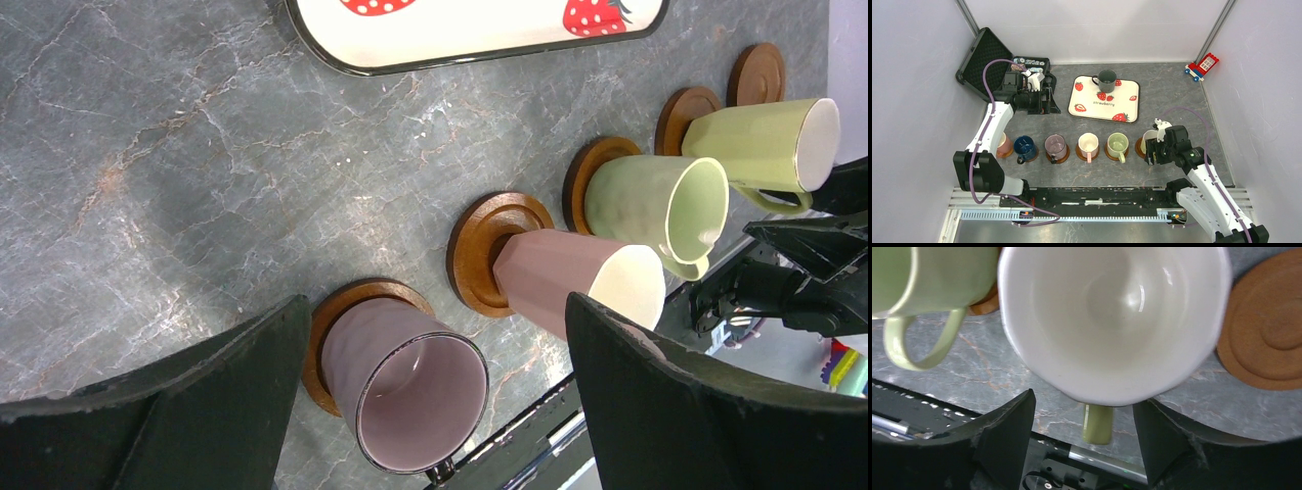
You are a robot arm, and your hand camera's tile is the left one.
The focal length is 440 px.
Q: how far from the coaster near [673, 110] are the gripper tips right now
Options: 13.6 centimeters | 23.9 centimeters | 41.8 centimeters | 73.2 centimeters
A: 41.8 centimeters
